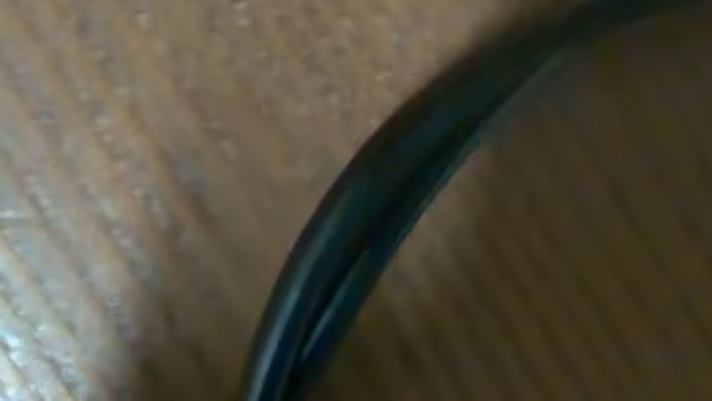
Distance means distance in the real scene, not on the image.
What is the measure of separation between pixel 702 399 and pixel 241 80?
0.063 m

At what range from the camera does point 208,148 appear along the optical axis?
9.3 centimetres

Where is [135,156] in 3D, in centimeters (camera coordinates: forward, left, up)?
(9.1, 2.3, 0.5)

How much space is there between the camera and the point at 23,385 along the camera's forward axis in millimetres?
89

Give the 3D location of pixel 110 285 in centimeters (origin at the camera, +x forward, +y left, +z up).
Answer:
(9.1, 2.6, -0.9)

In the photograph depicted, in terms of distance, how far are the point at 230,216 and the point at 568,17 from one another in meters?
0.041

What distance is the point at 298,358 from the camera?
9.3 centimetres

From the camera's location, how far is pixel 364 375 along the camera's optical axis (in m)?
0.097

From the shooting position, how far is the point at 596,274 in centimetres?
10.2

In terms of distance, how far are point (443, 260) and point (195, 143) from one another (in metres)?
0.030

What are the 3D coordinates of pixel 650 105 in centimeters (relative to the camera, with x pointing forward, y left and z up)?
(10.3, -3.1, 1.0)

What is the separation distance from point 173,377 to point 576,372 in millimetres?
45

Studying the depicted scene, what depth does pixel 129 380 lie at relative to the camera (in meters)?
0.091

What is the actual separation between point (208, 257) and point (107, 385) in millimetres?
18

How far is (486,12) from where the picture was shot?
0.099m

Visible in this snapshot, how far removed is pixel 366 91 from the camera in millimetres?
96

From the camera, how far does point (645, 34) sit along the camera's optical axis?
0.336 feet
